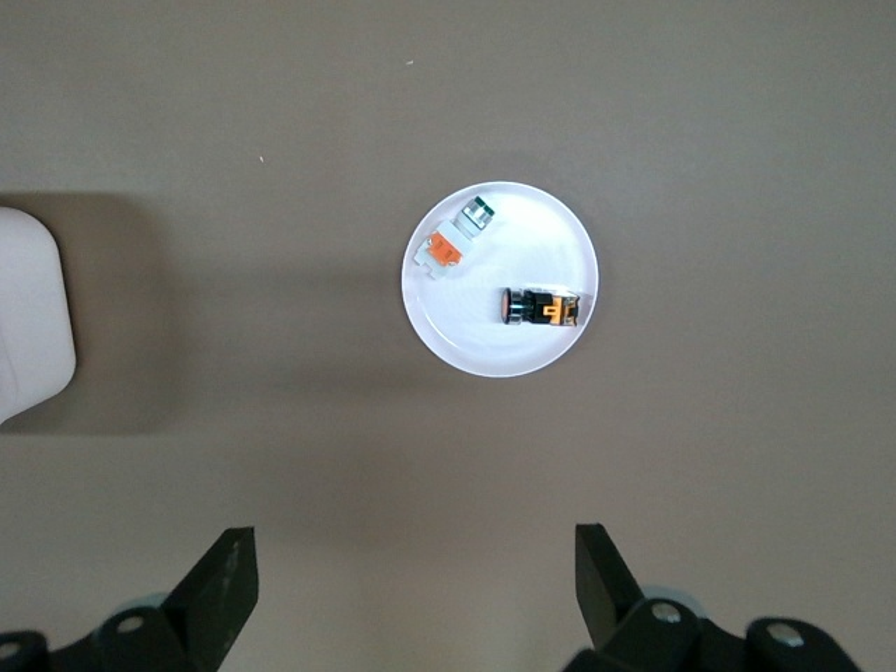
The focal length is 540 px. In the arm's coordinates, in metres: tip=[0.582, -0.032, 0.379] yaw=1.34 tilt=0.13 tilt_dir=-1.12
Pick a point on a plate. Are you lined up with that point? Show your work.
Plate: pixel (536, 245)
Going straight down, the gripper lands at: (474, 323)
Offset right in the picture ≈ 0.060 m
Offset up in the picture ≈ 0.075 m
Picture right, in the arm's axes = (cos(yaw), sin(yaw)) = (cos(1.34), sin(1.34)) = (0.229, 0.973)
Picture up, in the arm's axes = (-sin(yaw), cos(yaw)) = (-0.973, 0.229)
Move = offset right × picture right + offset up × picture up = 0.060 × (0.229, 0.973) + 0.075 × (-0.973, 0.229) = (-0.059, 0.076) m
Target = tip + move = (0.582, -0.032) + (-0.059, 0.076) = (0.523, 0.044) m
Length of the move = √((-0.059)² + 0.076²) = 0.096 m
Lined up (within 0.02 m)? 0.096 ≥ 0.02, so no
